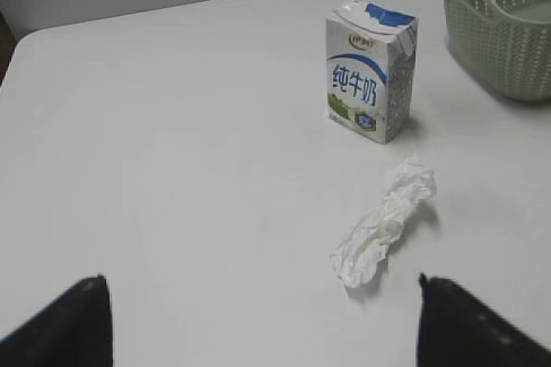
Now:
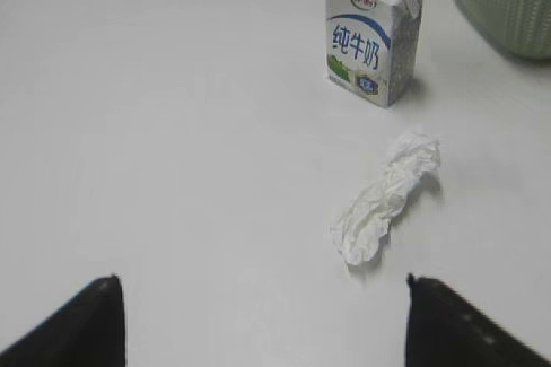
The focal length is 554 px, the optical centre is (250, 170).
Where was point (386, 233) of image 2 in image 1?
[384, 258]
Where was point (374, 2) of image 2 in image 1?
[371, 42]
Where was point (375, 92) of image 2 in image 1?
[373, 128]
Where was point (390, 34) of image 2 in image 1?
[386, 71]
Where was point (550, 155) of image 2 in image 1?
[543, 188]
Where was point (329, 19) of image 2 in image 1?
[329, 59]
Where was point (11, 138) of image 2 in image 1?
[23, 169]
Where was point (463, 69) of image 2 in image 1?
[457, 110]
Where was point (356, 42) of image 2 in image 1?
[354, 80]
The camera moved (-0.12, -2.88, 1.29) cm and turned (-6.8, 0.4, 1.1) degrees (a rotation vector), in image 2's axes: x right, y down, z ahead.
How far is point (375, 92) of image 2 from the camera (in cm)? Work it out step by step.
Match in image 1: (373, 128)
Lens distortion: small
Without the rotation = (373, 128) rotated by (6.8, -0.4, -1.1) degrees = (369, 59)
Disparity in y = 59 - 92 = -33 px
Pixels from centre = 59 - 170 = -111 px
Depth = (focal length · move down - pixels from centre · move ahead) / disparity = (554 · (-2.88) - (-111) · 1.29) / (-33) = (-1595.52 - (-143.19)) / (-33) = -1452.33 / (-33) = 44.0 cm
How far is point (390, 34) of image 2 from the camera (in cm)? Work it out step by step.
Match in image 1: (386, 71)
Lens distortion: small
Without the rotation = (386, 71) rotated by (6.8, -0.4, -1.1) degrees = (383, -1)
Disparity in y = -1 - 34 = -35 px
Pixels from centre = -1 - 170 = -171 px
Depth = (focal length · move down - pixels from centre · move ahead) / disparity = (554 · (-2.88) - (-171) · 1.29) / (-35) = (-1595.52 - (-220.59)) / (-35) = -1374.93 / (-35) = 39.3 cm
